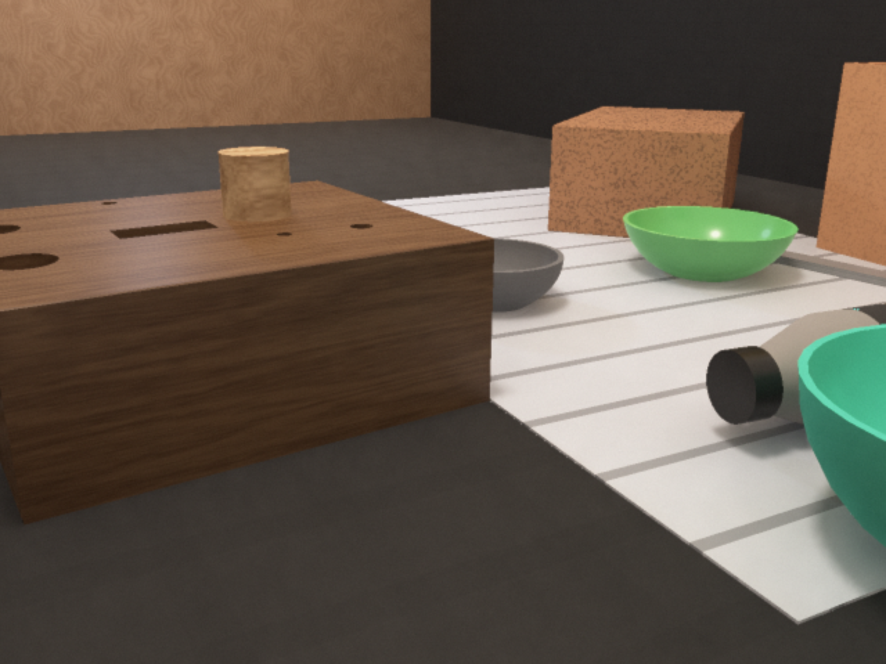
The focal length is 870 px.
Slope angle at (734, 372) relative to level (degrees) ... 90°
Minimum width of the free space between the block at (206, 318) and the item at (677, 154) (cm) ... 26.1 cm
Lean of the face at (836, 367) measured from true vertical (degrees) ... 12°
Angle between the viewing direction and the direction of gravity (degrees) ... 71°
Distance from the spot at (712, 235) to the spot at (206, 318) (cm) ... 43.9 cm
